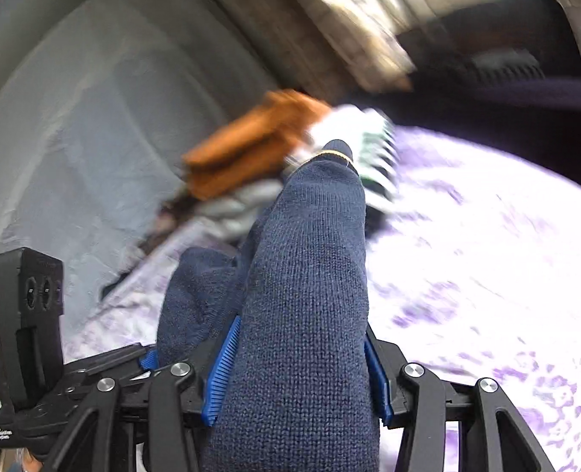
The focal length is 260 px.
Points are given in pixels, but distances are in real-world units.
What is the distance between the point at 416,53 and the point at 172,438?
638 mm

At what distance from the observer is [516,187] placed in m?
0.13

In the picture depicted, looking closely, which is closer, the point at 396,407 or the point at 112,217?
the point at 396,407

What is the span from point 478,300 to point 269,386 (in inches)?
4.40

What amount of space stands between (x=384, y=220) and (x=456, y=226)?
66 mm

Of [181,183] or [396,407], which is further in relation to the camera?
[181,183]

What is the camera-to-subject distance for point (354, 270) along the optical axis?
0.10m

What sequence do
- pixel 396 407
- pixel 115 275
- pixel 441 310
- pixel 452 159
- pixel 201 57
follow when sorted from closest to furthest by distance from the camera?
pixel 396 407, pixel 441 310, pixel 452 159, pixel 201 57, pixel 115 275

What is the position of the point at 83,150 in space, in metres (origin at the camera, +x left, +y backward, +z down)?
(0.712, -0.660, -0.306)

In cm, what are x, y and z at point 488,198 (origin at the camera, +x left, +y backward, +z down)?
(-13.8, -14.5, -2.9)

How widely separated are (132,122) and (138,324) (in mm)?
626

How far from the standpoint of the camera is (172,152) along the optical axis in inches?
29.00

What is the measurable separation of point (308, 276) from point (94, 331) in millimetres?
864

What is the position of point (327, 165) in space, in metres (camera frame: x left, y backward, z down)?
(-0.024, -0.166, -0.046)

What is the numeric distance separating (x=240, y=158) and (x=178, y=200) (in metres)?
0.66

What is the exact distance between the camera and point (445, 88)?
43.3cm

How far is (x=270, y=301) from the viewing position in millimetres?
82

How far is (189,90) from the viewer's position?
0.72 m

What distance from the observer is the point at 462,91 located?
1.353 feet

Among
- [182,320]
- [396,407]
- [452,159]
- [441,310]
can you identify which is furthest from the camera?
[452,159]

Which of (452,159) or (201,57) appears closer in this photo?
(452,159)

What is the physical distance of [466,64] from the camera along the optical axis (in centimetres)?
35.6

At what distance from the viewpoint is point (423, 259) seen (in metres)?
0.15
